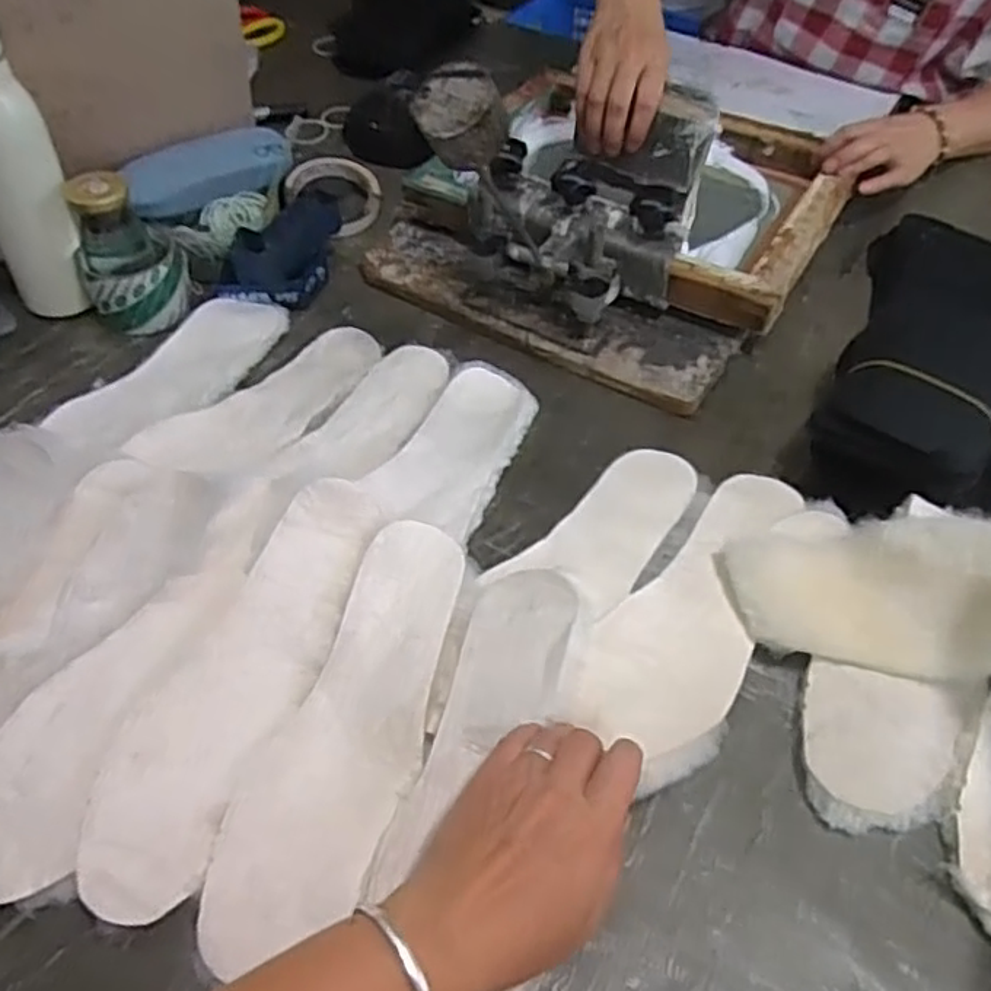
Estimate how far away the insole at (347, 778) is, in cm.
47.1
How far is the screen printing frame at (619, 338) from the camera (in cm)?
74.0
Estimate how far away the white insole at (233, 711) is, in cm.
48.0
